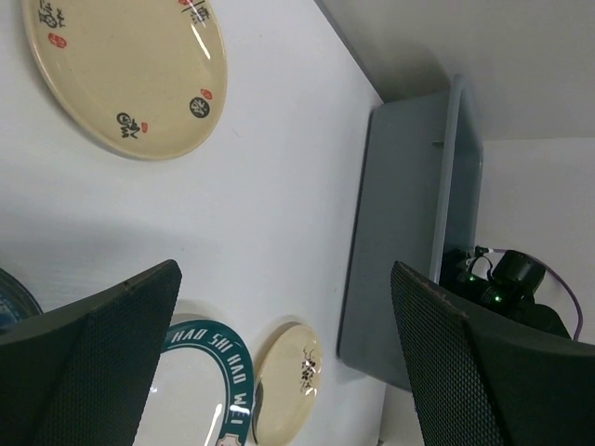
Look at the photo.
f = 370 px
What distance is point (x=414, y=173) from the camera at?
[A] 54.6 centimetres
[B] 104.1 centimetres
A

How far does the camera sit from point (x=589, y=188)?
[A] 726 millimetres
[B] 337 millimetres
A

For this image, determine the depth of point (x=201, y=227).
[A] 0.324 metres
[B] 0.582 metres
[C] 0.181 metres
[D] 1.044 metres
A

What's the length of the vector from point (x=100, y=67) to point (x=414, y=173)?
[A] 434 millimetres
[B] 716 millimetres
A

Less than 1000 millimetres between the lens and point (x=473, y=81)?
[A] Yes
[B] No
A

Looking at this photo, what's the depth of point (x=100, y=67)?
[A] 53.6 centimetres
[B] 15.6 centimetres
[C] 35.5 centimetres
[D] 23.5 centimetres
D

